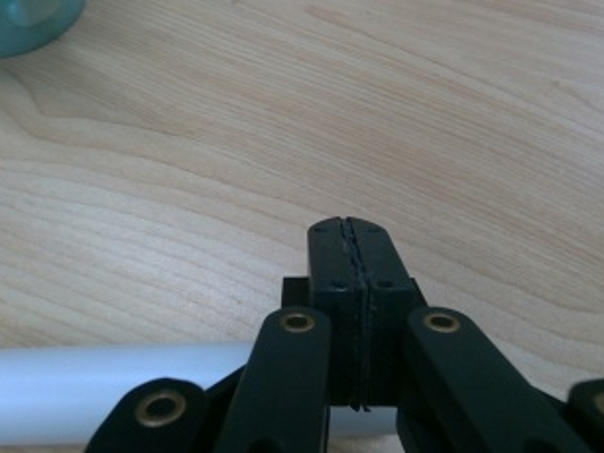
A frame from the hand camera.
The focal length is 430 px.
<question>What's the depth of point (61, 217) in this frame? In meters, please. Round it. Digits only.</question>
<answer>0.16</answer>
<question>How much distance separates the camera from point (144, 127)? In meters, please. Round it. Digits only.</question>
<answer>0.17</answer>
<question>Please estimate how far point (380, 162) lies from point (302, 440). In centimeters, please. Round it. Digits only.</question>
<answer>13</answer>
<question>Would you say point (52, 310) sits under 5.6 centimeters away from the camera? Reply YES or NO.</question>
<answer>NO</answer>
